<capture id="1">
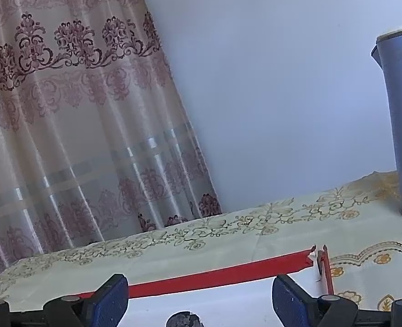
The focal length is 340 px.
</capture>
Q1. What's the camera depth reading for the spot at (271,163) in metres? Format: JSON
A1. {"value_m": 1.20}

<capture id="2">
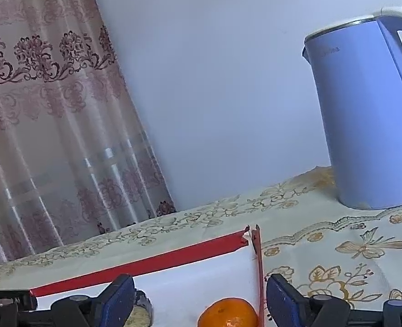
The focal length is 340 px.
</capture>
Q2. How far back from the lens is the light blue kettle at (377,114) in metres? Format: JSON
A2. {"value_m": 0.36}

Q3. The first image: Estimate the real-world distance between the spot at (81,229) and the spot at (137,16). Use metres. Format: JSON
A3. {"value_m": 0.89}

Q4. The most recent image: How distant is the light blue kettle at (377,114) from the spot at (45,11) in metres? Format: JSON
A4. {"value_m": 1.33}

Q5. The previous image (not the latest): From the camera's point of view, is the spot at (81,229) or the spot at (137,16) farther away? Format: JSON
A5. {"value": "spot at (137,16)"}

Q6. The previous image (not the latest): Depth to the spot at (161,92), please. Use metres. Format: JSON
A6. {"value_m": 1.37}

